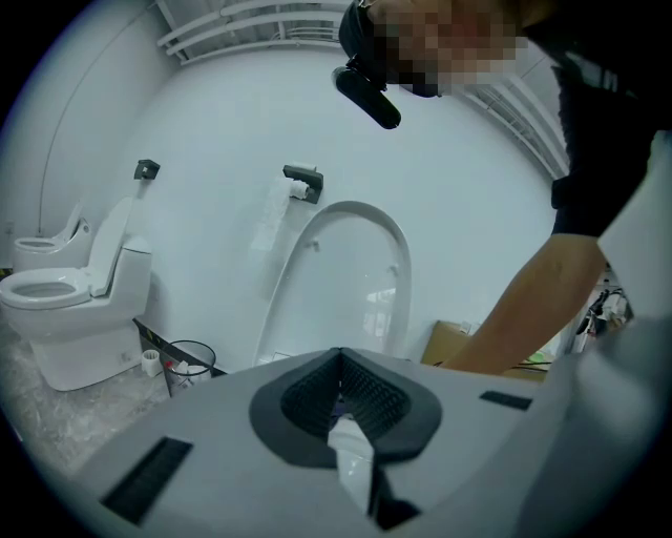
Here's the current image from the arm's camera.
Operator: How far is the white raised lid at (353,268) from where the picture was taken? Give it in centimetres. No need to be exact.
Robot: 46
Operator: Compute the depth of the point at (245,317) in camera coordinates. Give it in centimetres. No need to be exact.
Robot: 63
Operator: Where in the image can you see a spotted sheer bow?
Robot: Spotted sheer bow not found.
